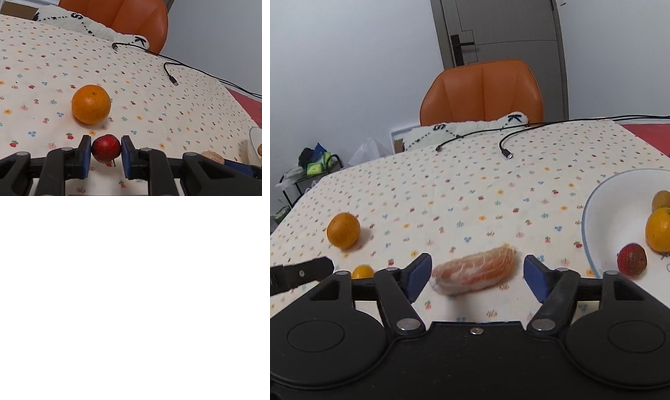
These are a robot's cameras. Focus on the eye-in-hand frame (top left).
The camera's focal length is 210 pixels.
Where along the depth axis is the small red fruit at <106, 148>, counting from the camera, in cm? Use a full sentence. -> The small red fruit at <106, 148> lies at roughly 13.8 cm from the camera.
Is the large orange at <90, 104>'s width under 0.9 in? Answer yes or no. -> No
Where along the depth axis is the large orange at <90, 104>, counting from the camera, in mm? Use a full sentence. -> The camera sees the large orange at <90, 104> at a depth of 203 mm.
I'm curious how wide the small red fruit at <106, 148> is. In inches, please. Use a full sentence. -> For the small red fruit at <106, 148>, the width is 0.8 in.
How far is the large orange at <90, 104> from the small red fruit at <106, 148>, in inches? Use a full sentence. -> The segment joining the large orange at <90, 104> and the small red fruit at <106, 148> has a length of 2.8 in.
